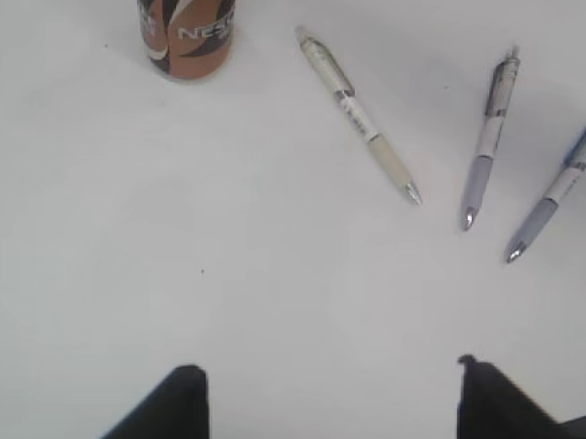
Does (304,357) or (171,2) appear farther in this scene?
(304,357)

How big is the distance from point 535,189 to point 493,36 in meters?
0.120

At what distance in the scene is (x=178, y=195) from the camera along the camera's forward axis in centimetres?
42.7

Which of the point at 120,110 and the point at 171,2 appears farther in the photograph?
the point at 120,110

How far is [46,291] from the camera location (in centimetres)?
40.1

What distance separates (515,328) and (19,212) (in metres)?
0.324

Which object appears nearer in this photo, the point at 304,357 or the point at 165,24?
the point at 165,24

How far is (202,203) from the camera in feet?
1.405

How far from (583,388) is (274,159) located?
0.257 metres

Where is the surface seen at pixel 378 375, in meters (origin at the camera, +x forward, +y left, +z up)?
(0.416, -0.054, -0.099)

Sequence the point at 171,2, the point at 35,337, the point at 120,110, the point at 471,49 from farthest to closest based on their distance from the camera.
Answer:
1. the point at 471,49
2. the point at 120,110
3. the point at 35,337
4. the point at 171,2

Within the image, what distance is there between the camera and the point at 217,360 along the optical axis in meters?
0.404

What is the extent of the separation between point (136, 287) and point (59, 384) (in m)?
0.069

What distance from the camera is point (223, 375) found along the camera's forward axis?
40.3 centimetres

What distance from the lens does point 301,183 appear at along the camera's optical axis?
17.37 inches

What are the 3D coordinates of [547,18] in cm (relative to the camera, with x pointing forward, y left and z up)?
(50.4, -19.4, 15.4)

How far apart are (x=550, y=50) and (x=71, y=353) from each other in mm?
397

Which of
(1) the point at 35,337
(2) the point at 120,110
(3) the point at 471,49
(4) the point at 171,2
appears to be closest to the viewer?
(4) the point at 171,2

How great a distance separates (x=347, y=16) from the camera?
478 mm

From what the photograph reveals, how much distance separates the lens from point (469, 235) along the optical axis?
0.449 metres

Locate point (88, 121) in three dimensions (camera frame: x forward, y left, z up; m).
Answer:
(0.431, 0.130, 0.062)

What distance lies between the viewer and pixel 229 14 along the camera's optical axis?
15.52 inches

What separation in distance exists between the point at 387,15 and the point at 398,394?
0.268 metres
